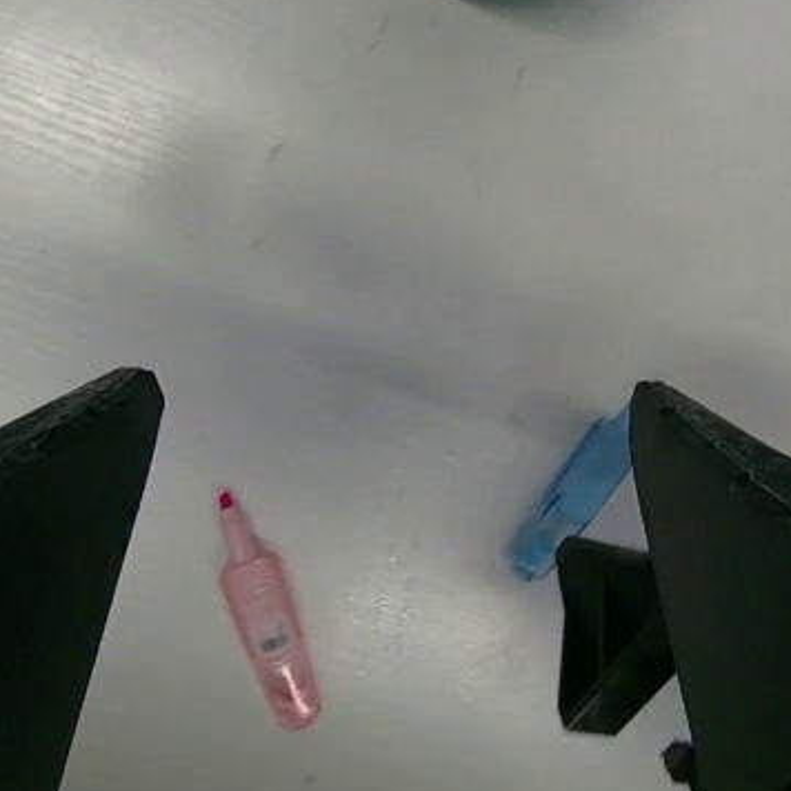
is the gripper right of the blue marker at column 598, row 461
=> no
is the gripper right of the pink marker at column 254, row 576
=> yes
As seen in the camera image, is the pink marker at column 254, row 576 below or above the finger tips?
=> below
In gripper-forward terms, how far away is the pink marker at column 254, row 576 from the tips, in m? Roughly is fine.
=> 0.06 m
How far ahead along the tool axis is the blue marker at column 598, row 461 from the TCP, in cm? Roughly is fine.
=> 12 cm
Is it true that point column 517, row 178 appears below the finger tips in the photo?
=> no
